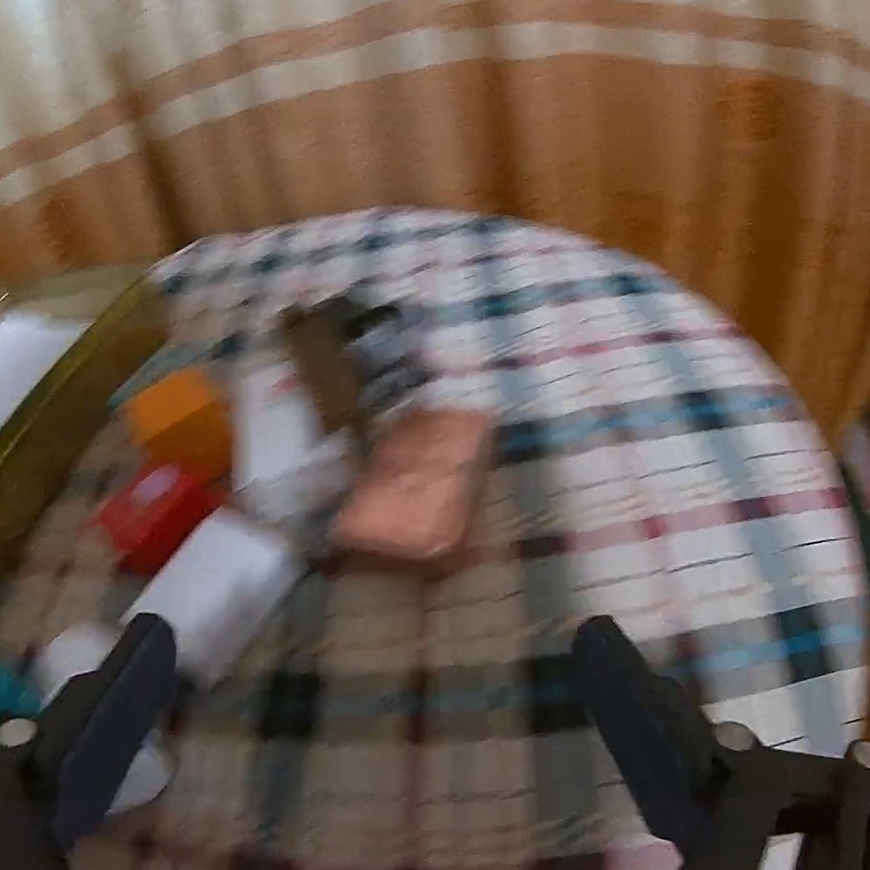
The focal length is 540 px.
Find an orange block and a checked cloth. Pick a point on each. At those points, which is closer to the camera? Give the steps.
Orange block: at (180, 421), depth: about 21.9 cm
Checked cloth: at (397, 812), depth: about 12.9 cm
Compare the depths: 12.9 < 21.9
Closer: checked cloth
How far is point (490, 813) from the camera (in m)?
0.12
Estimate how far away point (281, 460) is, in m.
0.21
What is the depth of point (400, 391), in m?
0.24
